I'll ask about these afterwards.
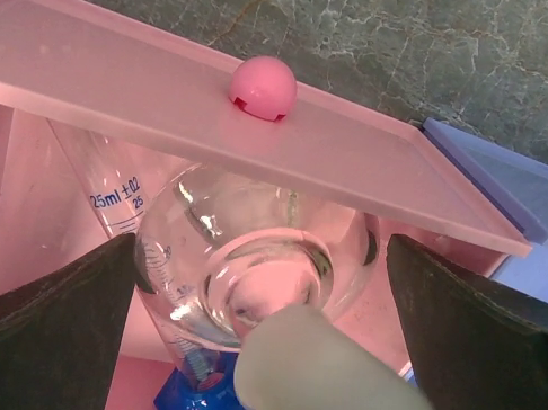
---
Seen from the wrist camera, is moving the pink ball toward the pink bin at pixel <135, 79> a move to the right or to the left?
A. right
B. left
B

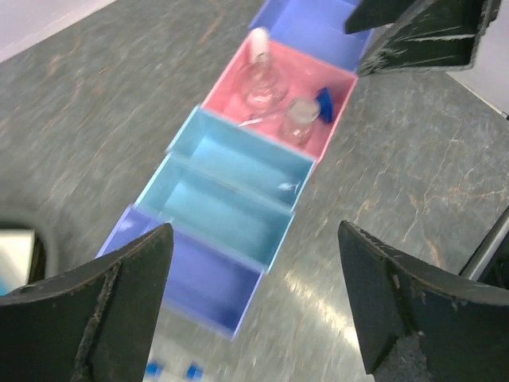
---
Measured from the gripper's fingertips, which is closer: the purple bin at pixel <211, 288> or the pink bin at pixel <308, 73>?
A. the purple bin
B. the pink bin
A

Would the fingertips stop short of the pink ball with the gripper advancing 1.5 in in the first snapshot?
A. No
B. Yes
A

